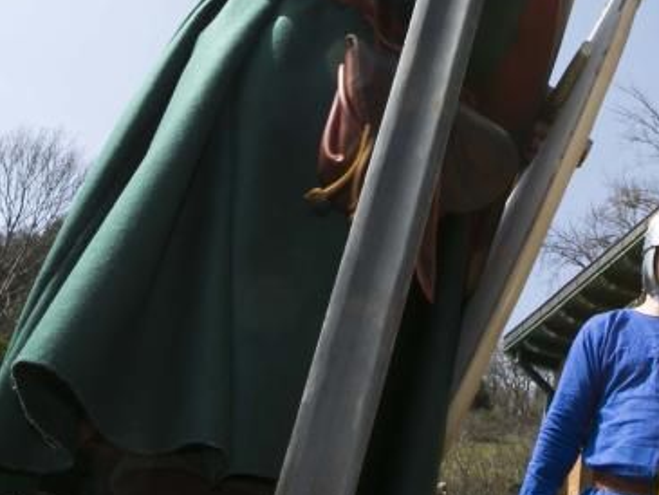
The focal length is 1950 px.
[INFO] the leather pouch at pixel (356, 140) camera depth (feet): 8.6
[INFO] the leather pouch at pixel (356, 140) → the point at (295, 159) length (feet): 0.3
[INFO] the point at (295, 159) depth from viewpoint (feet): 8.7
[INFO] the point at (531, 111) distance from viewpoint (feet): 10.0
[INFO] lens-to-point at (246, 134) distance (feet): 8.7
[INFO] the point at (224, 416) z-depth (feet): 7.9
[INFO] Euclidean distance the point at (224, 416) to the point at (246, 134) (feet): 1.4
